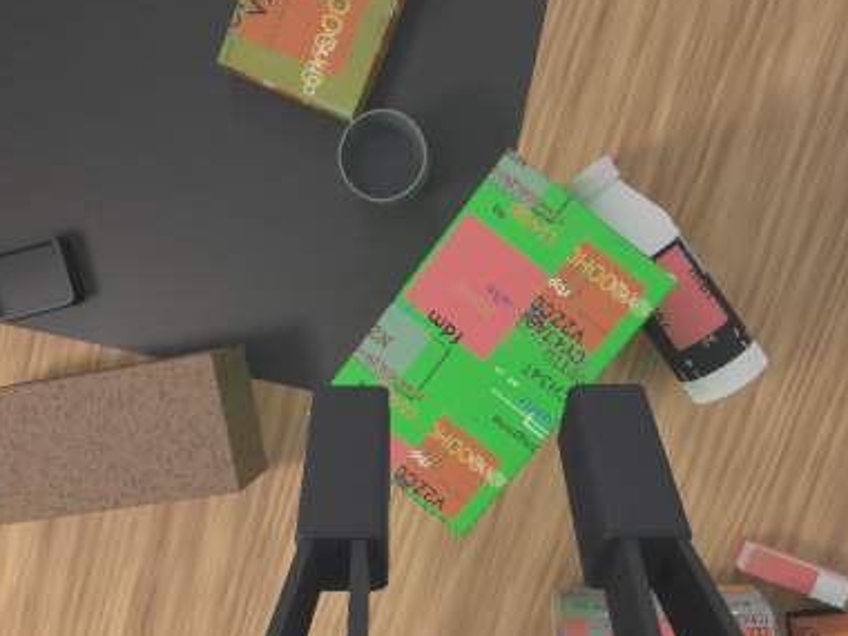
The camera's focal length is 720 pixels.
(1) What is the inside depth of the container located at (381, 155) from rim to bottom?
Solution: ~1.7 in
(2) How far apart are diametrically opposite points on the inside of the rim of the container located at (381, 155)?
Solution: ~1.9 in
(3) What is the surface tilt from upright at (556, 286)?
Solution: ~90°
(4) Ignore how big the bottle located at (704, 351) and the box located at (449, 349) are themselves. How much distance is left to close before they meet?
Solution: ~0.2 in
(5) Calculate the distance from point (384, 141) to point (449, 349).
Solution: ~9.6 in
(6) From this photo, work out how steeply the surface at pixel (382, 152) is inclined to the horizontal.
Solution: ~1°
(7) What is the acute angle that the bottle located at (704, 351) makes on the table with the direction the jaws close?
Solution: ~54°
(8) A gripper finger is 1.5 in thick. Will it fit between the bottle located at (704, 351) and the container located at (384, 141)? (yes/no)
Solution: yes
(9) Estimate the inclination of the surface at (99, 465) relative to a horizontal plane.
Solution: ~0°
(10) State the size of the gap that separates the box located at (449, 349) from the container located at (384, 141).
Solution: ~1.8 in
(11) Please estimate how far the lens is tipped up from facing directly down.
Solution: ~6°
